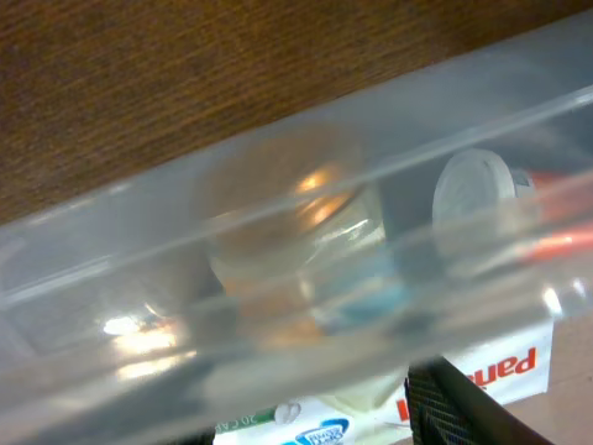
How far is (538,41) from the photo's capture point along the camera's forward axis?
0.110m

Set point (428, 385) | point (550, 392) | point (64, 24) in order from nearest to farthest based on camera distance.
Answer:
point (428, 385) → point (64, 24) → point (550, 392)

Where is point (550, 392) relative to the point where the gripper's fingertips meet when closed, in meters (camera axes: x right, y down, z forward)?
(0.117, 0.047, 0.088)

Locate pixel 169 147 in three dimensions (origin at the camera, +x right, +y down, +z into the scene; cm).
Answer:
(-3.8, -2.2, 12.1)

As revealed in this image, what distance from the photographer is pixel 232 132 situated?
0.120m

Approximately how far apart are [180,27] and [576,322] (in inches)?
7.28

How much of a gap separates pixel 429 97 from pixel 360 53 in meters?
0.024

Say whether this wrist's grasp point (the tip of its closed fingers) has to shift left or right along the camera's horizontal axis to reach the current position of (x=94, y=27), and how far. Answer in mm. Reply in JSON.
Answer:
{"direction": "left", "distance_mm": 56}

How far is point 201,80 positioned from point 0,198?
73 mm

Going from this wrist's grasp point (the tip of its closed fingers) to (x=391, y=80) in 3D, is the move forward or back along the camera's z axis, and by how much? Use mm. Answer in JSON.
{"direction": "forward", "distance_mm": 20}

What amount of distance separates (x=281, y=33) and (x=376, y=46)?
27 mm

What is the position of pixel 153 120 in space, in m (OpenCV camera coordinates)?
(-0.041, -0.029, 0.118)

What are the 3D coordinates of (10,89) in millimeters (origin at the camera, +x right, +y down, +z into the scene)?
(-78, -36, 113)

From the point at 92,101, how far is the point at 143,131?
0.015 metres

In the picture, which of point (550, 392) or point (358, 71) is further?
point (550, 392)

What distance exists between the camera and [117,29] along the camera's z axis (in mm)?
107

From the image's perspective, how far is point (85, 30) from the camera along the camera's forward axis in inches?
4.20

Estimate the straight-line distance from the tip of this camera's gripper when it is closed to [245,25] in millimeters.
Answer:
89

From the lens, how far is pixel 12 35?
107 mm

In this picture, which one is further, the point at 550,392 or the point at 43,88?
the point at 550,392

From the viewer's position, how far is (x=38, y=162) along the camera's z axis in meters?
0.122

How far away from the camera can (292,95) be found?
11.6cm

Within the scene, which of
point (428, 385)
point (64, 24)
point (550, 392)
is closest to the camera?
point (428, 385)

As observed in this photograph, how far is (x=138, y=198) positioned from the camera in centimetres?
12.7

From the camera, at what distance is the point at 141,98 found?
0.115 metres

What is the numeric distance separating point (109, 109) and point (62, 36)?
0.021m

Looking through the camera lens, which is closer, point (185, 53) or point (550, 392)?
point (185, 53)
